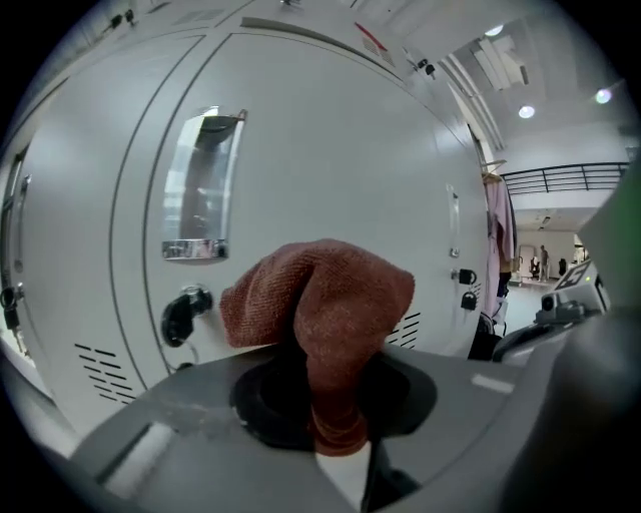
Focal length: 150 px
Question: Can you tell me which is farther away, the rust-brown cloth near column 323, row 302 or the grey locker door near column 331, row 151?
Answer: The grey locker door.

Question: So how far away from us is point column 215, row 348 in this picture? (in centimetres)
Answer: ~8.3 centimetres.

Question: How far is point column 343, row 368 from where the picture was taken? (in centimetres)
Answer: ~6.3 centimetres.

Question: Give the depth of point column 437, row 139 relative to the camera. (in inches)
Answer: ~6.6 inches.

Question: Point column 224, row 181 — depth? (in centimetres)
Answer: ~8.0 centimetres.

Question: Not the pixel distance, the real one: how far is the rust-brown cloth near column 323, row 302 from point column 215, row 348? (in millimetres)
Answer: ~88 millimetres.

